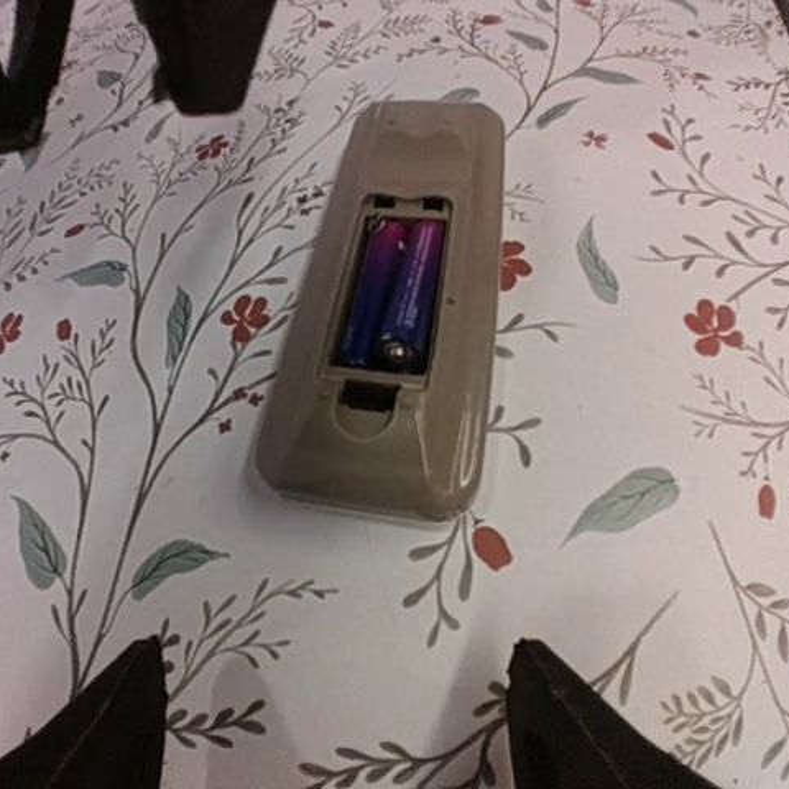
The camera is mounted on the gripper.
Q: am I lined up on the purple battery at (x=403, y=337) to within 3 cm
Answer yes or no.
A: No
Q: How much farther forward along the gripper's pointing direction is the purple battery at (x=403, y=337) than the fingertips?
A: Around 5 cm
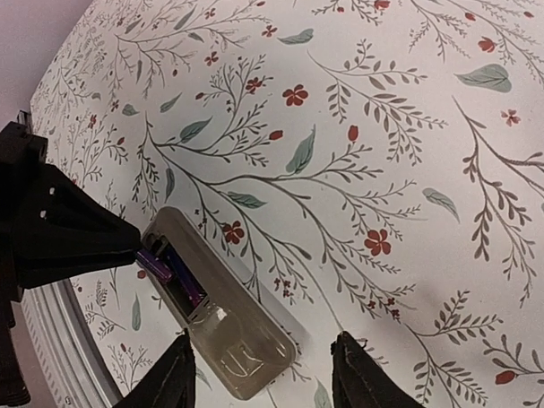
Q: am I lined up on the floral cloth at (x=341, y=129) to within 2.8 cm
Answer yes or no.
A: No
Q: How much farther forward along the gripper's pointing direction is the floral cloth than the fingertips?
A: Around 11 cm
